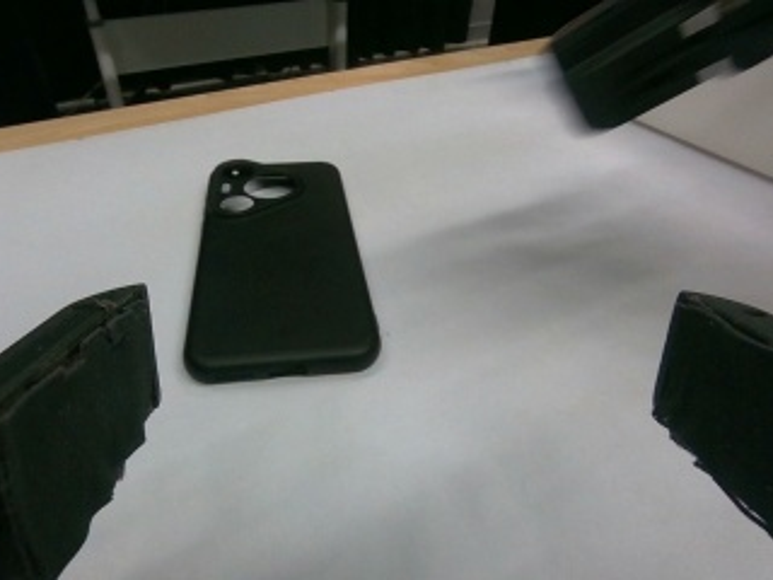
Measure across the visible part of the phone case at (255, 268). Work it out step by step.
Physical size ≈ 7.6 cm
Edge pixels: (197, 273), (361, 261)
Apparent size = √((361 - 197)² + (273 - 261)²) = 164 px
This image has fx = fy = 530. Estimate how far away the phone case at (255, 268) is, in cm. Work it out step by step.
Depth = focal length × physical size / apparent size = 530 × 7.6 / 164 = 24.6 cm
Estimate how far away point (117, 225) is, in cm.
28.3
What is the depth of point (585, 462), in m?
0.182
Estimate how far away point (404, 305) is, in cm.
24.1
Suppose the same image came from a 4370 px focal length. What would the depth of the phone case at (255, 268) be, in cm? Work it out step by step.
Depth = focal length × physical size / apparent size = 4370 × 7.6 / 164 = 202.5 cm
